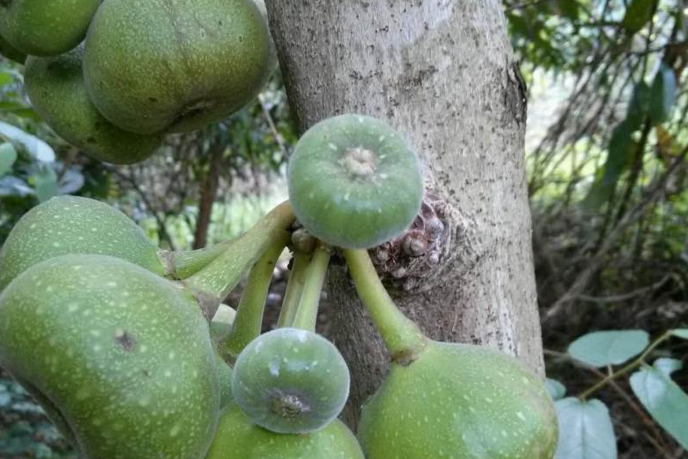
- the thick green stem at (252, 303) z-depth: 33 centimetres.
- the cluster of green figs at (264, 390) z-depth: 28 centimetres.
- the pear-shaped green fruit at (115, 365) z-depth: 28 centimetres.
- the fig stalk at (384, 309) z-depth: 30 centimetres.
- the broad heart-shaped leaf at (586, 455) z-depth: 43 centimetres.
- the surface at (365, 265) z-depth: 30 centimetres.
